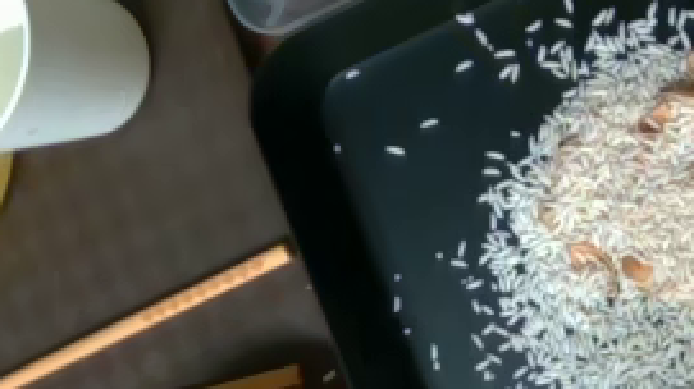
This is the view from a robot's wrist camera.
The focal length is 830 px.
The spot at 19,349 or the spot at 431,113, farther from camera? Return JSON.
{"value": "spot at 19,349"}
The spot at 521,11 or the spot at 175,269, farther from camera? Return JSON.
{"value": "spot at 175,269"}
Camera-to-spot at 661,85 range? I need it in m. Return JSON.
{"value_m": 0.274}
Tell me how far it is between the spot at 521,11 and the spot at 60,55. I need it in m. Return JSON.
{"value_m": 0.157}
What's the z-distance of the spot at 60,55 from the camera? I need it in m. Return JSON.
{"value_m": 0.283}
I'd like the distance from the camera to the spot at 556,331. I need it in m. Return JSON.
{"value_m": 0.292}
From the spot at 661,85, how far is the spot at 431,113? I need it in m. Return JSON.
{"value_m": 0.081}
